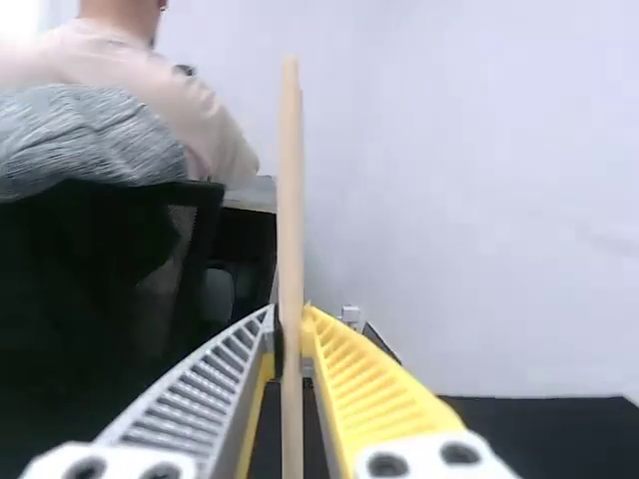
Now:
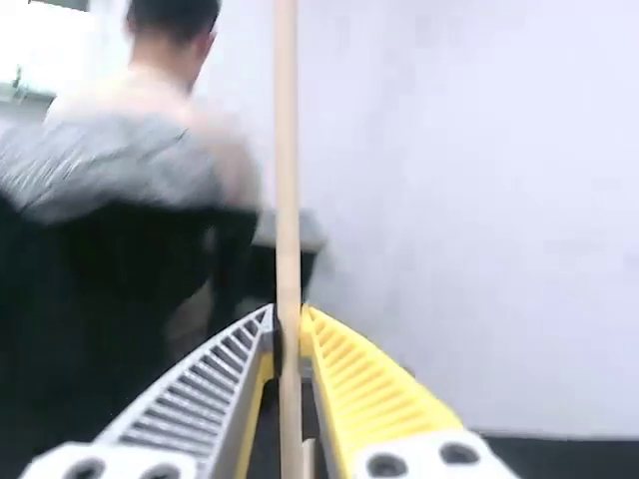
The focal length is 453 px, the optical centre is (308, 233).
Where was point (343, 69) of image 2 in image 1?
[308, 33]
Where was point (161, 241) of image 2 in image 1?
[121, 218]
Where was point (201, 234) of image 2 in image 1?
[163, 209]
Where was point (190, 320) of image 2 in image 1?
[154, 296]
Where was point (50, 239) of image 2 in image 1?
[3, 218]
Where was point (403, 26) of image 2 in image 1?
out of view
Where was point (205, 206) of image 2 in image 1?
[166, 181]
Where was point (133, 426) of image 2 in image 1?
on the gripper
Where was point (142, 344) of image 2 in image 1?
[105, 322]
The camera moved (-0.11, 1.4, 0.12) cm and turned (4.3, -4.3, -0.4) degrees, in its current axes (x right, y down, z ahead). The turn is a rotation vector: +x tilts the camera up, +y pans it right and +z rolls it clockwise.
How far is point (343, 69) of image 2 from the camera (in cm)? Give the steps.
Match in image 1: (308, 33)
Lens distortion: small
Corrected for the turn = (308, 33) rotated by (-4.3, 4.3, 0.4) degrees = (343, 72)
Shift in y = 72 - 69 = 3 px, too small to triangulate
Depth ≈ 168.3 cm
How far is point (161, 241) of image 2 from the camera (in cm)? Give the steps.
Match in image 1: (121, 218)
Lens distortion: small
Corrected for the turn = (121, 218) rotated by (-4.3, 4.3, 0.4) degrees = (160, 251)
Shift in y = 251 - 241 = 10 px
Pixels from centre = 251 - 233 = 18 px
Depth = (focal length * move down - pixels from centre * move ahead) / shift = (453 * 1.4 - 18 * 0.12) / 10 = (634.2 - 2.16) / 10 = 632.04 / 10 = 63.2 cm
